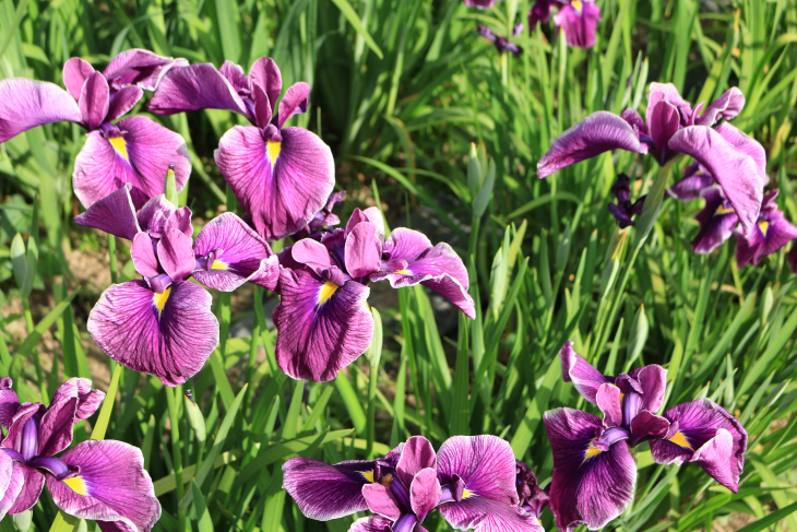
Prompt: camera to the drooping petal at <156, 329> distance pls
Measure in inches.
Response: 20.4 inches

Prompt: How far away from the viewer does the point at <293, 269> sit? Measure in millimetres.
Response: 552 millimetres

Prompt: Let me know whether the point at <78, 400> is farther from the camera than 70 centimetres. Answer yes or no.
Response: no

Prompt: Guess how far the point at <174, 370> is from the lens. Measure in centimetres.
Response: 50.8 centimetres

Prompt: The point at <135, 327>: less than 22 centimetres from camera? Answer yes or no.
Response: no

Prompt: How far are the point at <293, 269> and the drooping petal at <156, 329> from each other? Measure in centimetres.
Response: 8.9 centimetres

